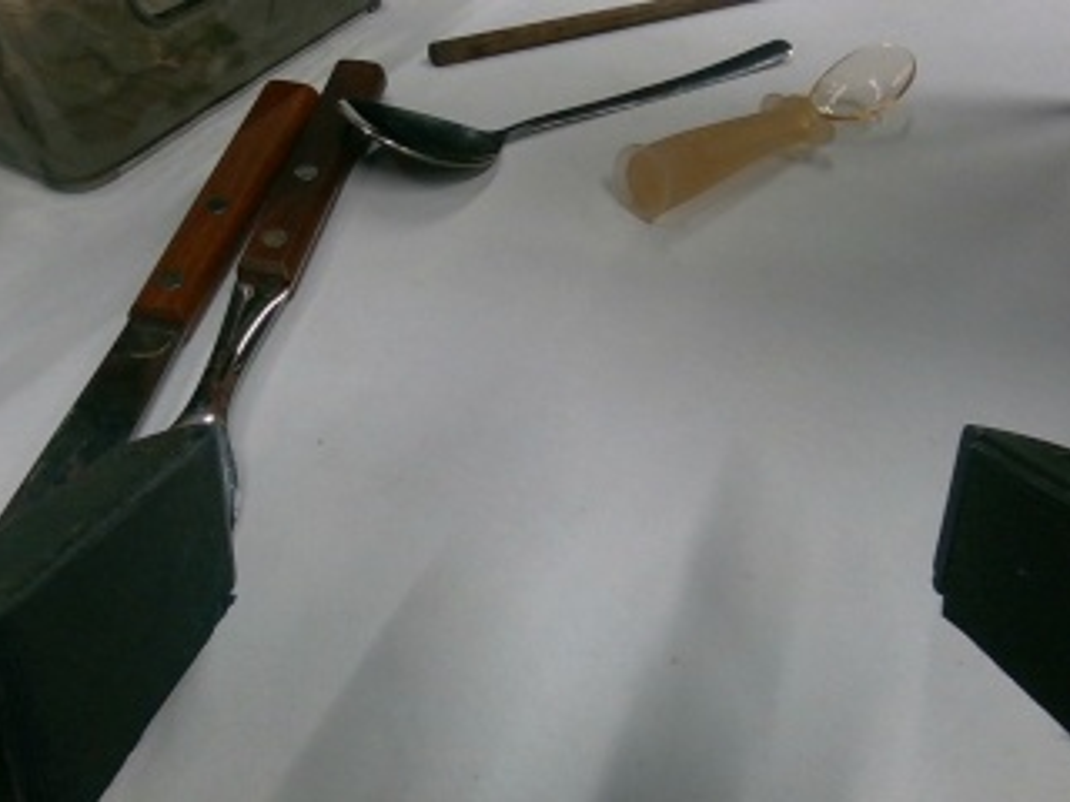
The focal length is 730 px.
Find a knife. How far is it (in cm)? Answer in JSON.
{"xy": [172, 305], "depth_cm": 15.8}
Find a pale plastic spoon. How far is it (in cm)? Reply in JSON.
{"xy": [673, 168], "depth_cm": 19.8}
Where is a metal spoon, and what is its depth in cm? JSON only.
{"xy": [443, 142], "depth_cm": 20.6}
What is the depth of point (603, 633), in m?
0.133
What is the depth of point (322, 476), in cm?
14.7
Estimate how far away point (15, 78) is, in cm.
16.7
